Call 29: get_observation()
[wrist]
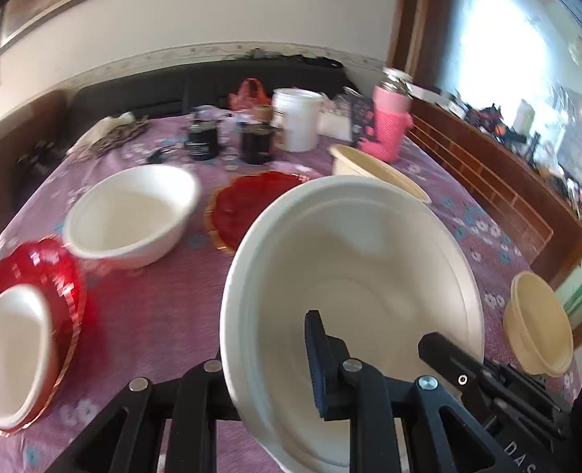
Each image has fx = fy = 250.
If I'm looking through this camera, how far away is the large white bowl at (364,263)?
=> 14.6 cm
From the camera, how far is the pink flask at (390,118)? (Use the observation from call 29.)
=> 38.0 cm
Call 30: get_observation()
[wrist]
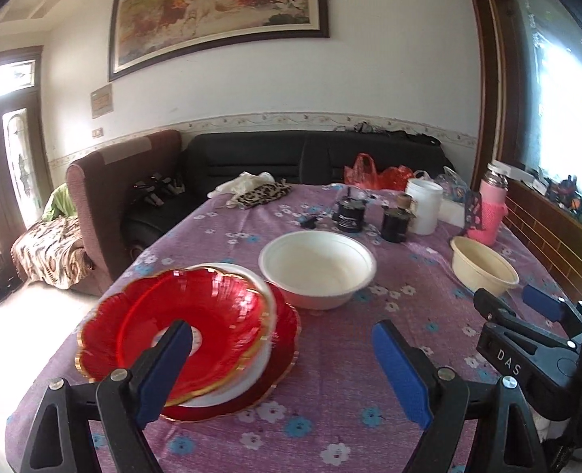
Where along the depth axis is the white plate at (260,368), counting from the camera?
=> 17.8 cm
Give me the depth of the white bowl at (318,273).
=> 36.8 cm
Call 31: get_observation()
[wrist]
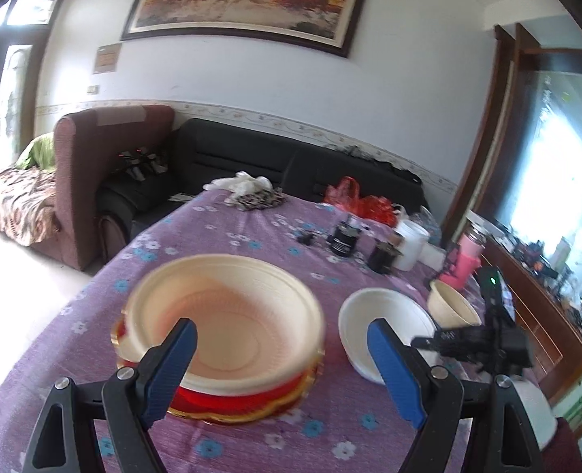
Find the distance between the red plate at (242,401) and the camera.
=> 11.9 cm
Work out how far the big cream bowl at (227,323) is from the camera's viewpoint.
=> 19.2 cm
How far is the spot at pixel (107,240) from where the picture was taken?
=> 113.3 cm
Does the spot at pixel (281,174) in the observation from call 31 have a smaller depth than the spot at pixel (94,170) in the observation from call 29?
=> no
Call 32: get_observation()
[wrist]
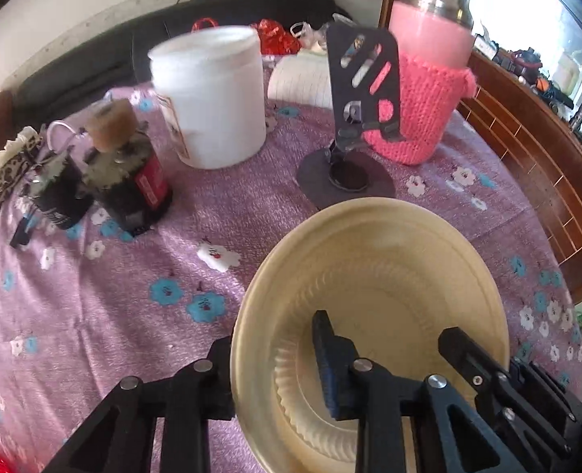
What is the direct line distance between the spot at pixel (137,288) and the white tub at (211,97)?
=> 13.5 cm
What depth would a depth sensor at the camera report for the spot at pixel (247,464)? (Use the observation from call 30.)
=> 13.5 cm
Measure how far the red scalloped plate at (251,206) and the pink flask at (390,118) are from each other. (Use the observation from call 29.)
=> 30.0 cm
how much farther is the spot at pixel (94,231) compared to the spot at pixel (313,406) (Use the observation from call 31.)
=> 86.6 cm
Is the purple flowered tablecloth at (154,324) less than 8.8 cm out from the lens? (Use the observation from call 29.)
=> no
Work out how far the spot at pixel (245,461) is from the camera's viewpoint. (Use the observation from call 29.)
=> 10.9 cm
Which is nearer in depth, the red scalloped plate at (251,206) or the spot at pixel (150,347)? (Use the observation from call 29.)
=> the spot at pixel (150,347)
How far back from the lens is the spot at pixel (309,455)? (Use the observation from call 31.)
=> 16.6 cm
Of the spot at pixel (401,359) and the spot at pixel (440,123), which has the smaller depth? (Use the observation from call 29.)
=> the spot at pixel (401,359)
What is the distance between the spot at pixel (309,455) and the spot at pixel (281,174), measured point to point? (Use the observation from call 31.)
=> 148.9 cm
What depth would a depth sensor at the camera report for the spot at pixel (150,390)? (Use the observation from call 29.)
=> 5.8 cm
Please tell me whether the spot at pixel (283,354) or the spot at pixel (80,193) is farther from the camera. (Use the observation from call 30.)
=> the spot at pixel (80,193)
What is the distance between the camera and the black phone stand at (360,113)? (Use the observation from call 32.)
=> 14.0 cm
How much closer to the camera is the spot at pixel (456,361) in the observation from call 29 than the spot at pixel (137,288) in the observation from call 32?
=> 4.1 cm
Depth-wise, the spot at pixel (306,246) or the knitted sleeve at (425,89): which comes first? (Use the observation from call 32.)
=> the spot at pixel (306,246)
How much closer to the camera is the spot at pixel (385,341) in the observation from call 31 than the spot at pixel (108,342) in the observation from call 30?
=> 6.2 cm
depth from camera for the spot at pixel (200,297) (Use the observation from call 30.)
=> 22.1 cm
